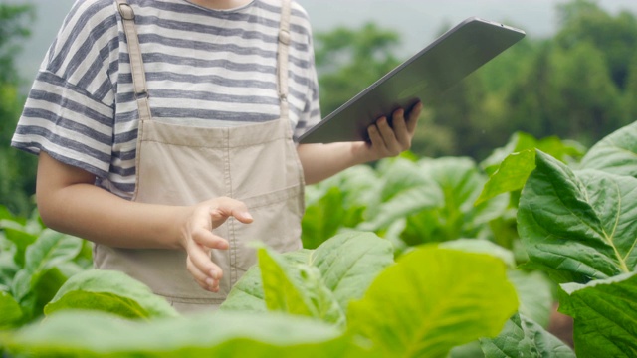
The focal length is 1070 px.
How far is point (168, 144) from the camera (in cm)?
124.1
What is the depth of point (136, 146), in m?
1.231
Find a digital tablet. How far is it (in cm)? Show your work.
Pixel: (416, 79)
Opposite edges: (301, 142), (512, 27)
Apparent size = √((512 - 301)² + (142 - 27)²) = 240 px
Actual size ≈ 26.5 cm
Depth = focal length · actual size / apparent size = 1070 · 26.5 / 240 = 118.1 cm
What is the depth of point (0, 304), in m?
0.972
